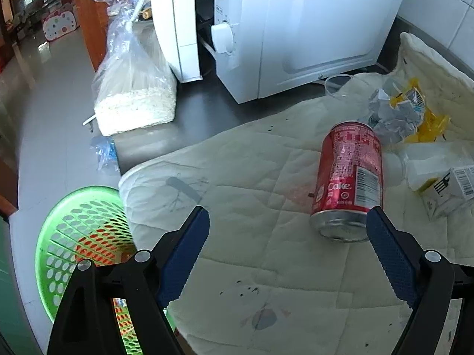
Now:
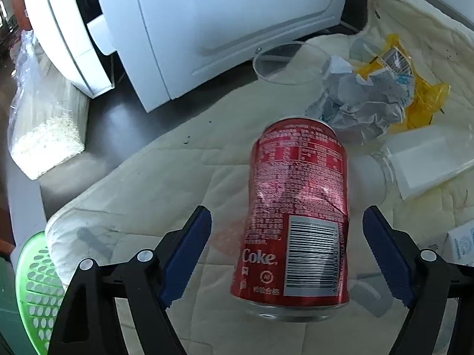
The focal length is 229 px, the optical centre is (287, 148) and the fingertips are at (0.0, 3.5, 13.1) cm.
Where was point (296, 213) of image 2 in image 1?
[360, 165]
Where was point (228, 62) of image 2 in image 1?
[300, 80]
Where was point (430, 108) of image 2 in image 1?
[434, 131]
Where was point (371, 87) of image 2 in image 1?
[397, 111]
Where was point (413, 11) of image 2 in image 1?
[431, 62]
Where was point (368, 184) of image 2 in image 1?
[392, 169]
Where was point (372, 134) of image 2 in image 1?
[396, 140]
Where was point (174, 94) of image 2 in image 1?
[261, 95]
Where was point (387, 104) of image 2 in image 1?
[406, 122]
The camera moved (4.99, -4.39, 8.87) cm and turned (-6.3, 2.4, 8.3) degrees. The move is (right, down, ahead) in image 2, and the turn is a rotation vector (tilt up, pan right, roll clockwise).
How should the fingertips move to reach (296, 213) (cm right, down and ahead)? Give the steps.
In image 1: (360, 165)
Lens distortion: small
With the camera's turn undone = (360, 165) rotated by (6.3, -2.4, -8.3) degrees = (349, 130)
Parallax in y = 130 − 213 = -83 px
Pixels from centre = 130 − 148 = -18 px
Depth = (focal length × move down − pixels from centre × move ahead) / parallax = (229 × (-4.39) − (-18) × 8.87) / (-83) = (-1005.31 − (-159.66)) / (-83) = -845.65 / (-83) = 10.2 cm
Right of the camera = (x − centre x) × depth / focal length = (296 − 287) × 10.2 / 229 = 0.4 cm
Down from the camera = (y − centre y) × depth / focal length = (213 − 148) × 10.2 / 229 = 2.9 cm
Offset = (right, down, depth) − fingertips = (0.4, 2.9, 10.2) − (0.0, 3.5, 13.1) = (0.4, -0.6, -2.9) cm
If I closed now, would that point be between the fingertips? maybe
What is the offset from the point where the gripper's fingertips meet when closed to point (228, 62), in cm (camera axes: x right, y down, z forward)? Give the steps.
In image 1: (300, 80)
Lens distortion: too large to triangulate
Depth ≈ 21.7 cm
Right of the camera ≈ -6.1 cm
Down from the camera ≈ -8.8 cm
Offset = (right, down, depth) − fingertips = (-6.1, -8.8, 21.7) − (0.0, 3.5, 13.1) = (-6.1, -12.3, 8.6) cm
If I closed now, would that point be between the fingertips? no
